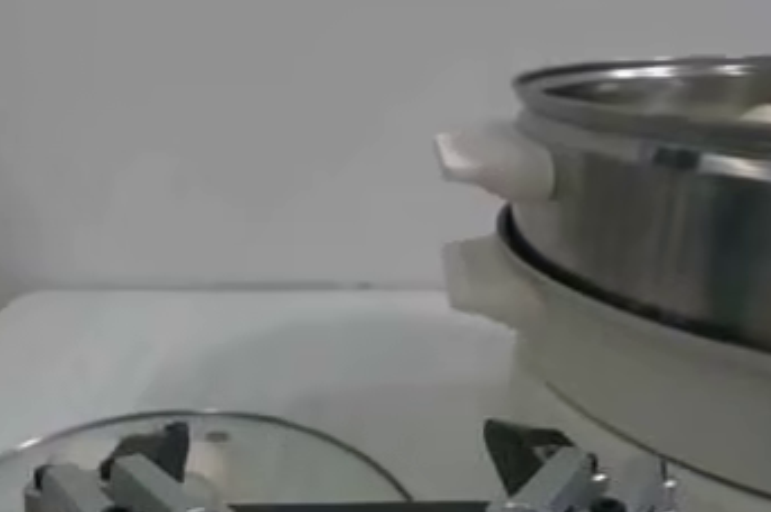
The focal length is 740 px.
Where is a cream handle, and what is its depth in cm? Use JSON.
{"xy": [491, 158], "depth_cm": 31.6}
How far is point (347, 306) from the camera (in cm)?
65.8
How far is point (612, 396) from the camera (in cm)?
29.8
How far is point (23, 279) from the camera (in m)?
0.72
